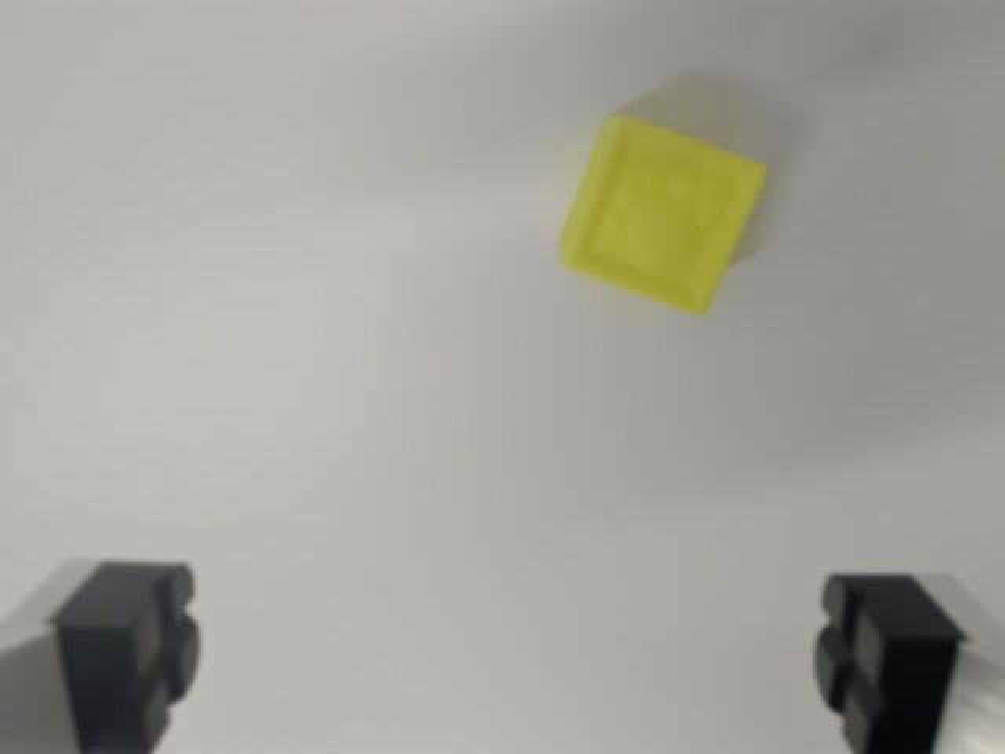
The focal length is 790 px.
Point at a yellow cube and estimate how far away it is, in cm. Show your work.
Pixel: (665, 203)
Endpoints: (581, 184), (737, 243)
Apparent span = sqrt((737 - 581)^2 + (243 - 184)^2) = 167 px
Physical span ≈ 5.7 cm
Distance = focal length * physical span / apparent span = 790 * 5.7 / 167 = 27.0 cm
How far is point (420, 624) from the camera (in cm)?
37.4
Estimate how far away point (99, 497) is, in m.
0.36
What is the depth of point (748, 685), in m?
0.38
